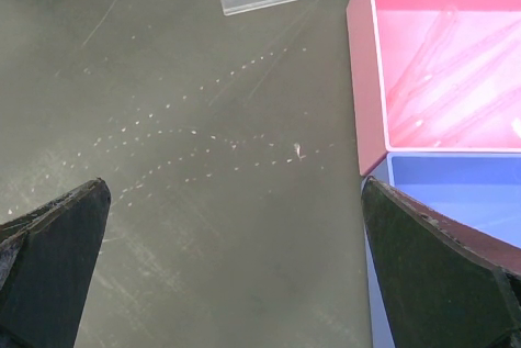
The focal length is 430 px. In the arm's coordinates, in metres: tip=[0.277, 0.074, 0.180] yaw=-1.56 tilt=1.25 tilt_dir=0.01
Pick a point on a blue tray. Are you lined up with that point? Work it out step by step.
Blue tray: pixel (476, 208)
Spot straight below the gripper: (237, 249)
Error right in the picture ≈ 0.173 m
Error up in the picture ≈ 0.027 m
Picture right, in the arm's axes = (cos(yaw), sin(yaw)) = (cos(-1.56), sin(-1.56)) = (0.011, -1.000)
Picture up, in the arm's axes = (-sin(yaw), cos(yaw)) = (1.000, 0.011)
Move = error right × picture right + error up × picture up = 0.173 × (0.011, -1.000) + 0.027 × (1.000, 0.011) = (0.029, -0.173) m
Goal = tip + move = (0.277, 0.074) + (0.029, -0.173) = (0.306, -0.099) m
Distance to move = √(0.029² + (-0.173)²) = 0.175 m
Lined up (within 0.02 m)? 0.175 ≥ 0.02, so no
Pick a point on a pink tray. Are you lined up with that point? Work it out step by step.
Pink tray: pixel (365, 64)
Spot straight below the gripper: (237, 249)
Error right in the picture ≈ 0.089 m
Error up in the picture ≈ 0.120 m
Picture right, in the arm's axes = (cos(yaw), sin(yaw)) = (cos(-1.56), sin(-1.56)) = (0.011, -1.000)
Picture up, in the arm's axes = (-sin(yaw), cos(yaw)) = (1.000, 0.011)
Move = error right × picture right + error up × picture up = 0.089 × (0.011, -1.000) + 0.120 × (1.000, 0.011) = (0.121, -0.088) m
Goal = tip + move = (0.277, 0.074) + (0.121, -0.088) = (0.398, -0.014) m
Distance to move = √(0.121² + (-0.088)²) = 0.150 m
Lined up (within 0.02 m)? 0.150 ≥ 0.02, so no
